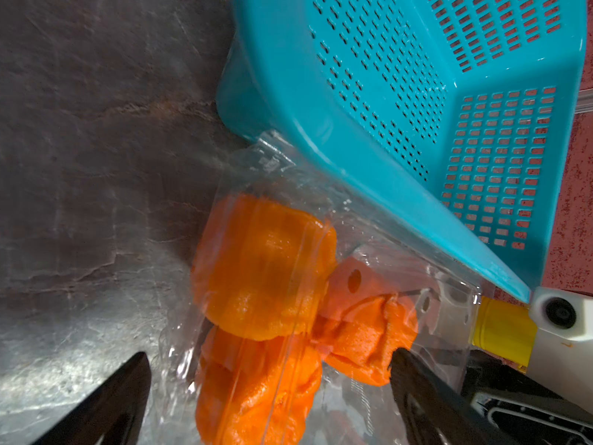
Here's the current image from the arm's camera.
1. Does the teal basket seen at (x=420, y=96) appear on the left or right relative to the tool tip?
right
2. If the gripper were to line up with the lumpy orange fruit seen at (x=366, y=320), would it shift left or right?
right
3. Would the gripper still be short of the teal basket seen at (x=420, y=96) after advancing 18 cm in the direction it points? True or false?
true
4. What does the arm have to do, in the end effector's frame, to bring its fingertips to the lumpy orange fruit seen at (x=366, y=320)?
right by 5.5 cm, down by 2.5 cm, forward by 4.1 cm
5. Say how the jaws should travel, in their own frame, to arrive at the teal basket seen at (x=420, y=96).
right by 16.3 cm, up by 7.8 cm, forward by 23.6 cm
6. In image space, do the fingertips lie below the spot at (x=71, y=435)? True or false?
false
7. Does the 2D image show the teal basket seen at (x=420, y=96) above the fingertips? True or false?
true
